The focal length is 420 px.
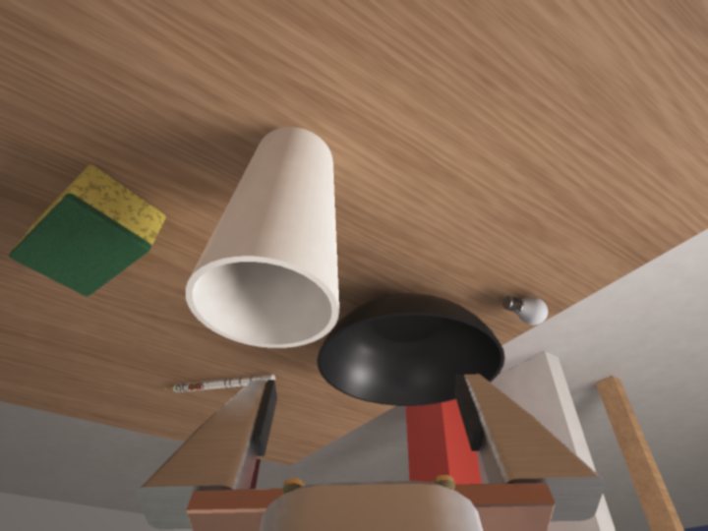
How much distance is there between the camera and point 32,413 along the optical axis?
215.1 centimetres

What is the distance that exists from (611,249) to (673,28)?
0.509 ft

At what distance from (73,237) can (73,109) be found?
79 millimetres

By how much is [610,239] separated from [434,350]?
0.591 feet

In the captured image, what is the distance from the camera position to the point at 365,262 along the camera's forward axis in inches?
13.10

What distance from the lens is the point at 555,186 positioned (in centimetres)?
27.4

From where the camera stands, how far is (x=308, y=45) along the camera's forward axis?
214 mm

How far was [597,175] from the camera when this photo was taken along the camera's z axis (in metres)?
0.267

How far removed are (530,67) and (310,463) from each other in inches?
108.25

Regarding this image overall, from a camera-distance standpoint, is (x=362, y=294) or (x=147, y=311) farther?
(x=147, y=311)

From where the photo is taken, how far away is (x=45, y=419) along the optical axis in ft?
7.231

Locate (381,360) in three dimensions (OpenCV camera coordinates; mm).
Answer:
(27, 93, 417)

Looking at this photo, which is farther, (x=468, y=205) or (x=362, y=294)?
(x=362, y=294)

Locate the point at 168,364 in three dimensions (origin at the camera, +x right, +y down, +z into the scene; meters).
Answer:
(-0.204, 0.109, 0.466)

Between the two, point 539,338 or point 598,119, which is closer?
point 598,119

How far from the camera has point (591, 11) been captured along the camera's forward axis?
7.84 inches

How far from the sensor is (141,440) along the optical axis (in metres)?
2.388
